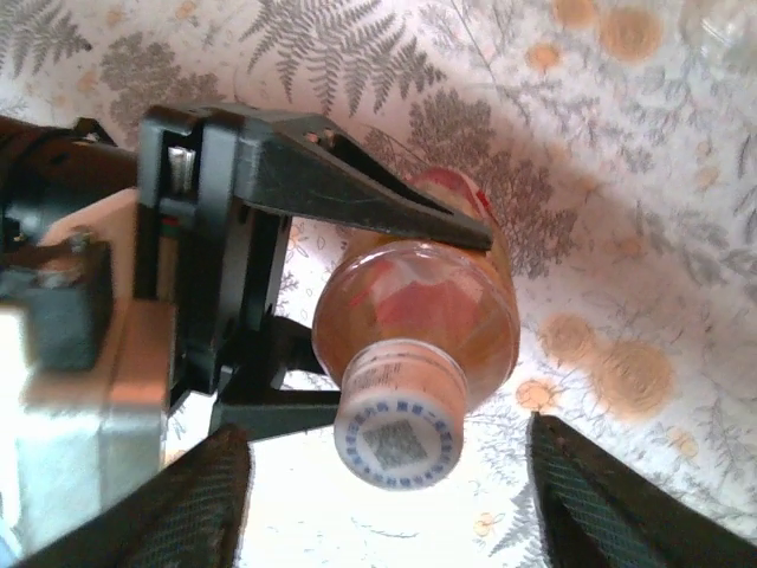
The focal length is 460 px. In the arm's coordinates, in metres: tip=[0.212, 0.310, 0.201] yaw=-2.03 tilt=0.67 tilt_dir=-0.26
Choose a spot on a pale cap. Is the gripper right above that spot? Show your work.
Pale cap: pixel (398, 432)
Where the gripper would land: (392, 439)
Offset right in the picture ≈ 0.001 m
Offset up in the picture ≈ 0.002 m
Picture right, in the arm's axes = (cos(yaw), sin(yaw)) = (cos(-2.03), sin(-2.03)) = (-0.443, -0.896)
Picture up, in the arm's axes = (-sin(yaw), cos(yaw)) = (0.896, -0.443)
Move = offset right × picture right + offset up × picture up = 0.001 × (-0.443, -0.896) + 0.002 × (0.896, -0.443) = (0.001, -0.002) m
Goal = tip + move = (0.212, 0.310) + (0.001, -0.002) = (0.213, 0.308) m
Length of the move = √(0.001² + (-0.002)²) = 0.002 m
Lined up (within 0.02 m)? 0.002 < 0.02, so yes
